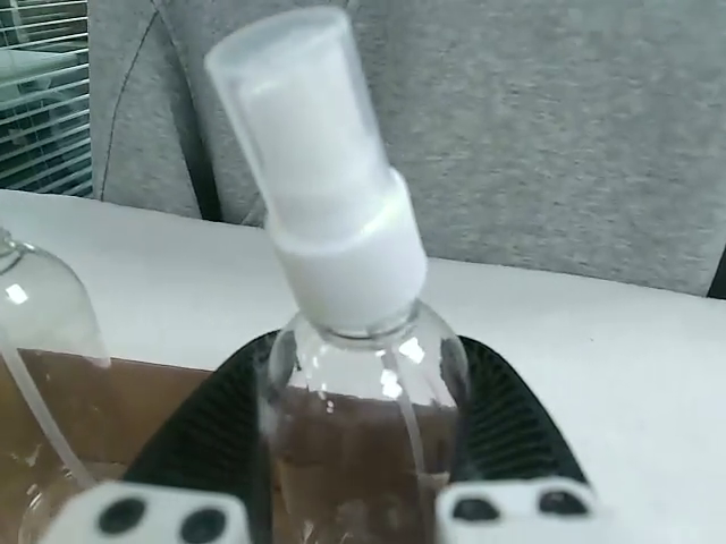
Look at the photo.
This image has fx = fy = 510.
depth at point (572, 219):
29.3 centimetres
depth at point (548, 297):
30.3 centimetres
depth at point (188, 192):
37.8 centimetres
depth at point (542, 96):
25.8 centimetres
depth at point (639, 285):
31.2 centimetres
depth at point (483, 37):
25.0 centimetres
